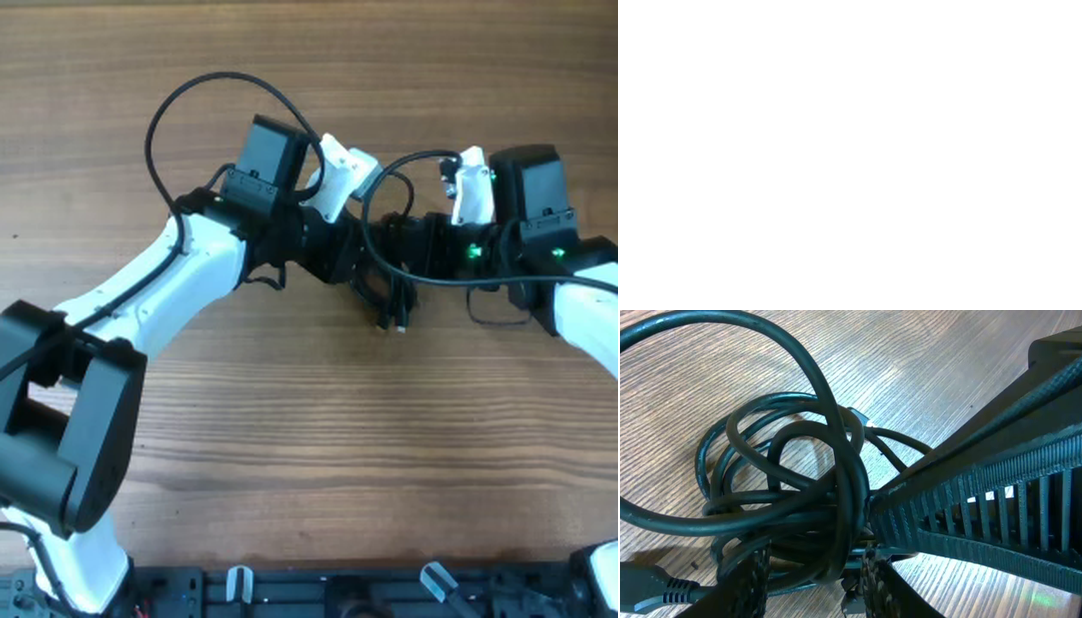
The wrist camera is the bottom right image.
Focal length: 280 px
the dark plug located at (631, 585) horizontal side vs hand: Left.
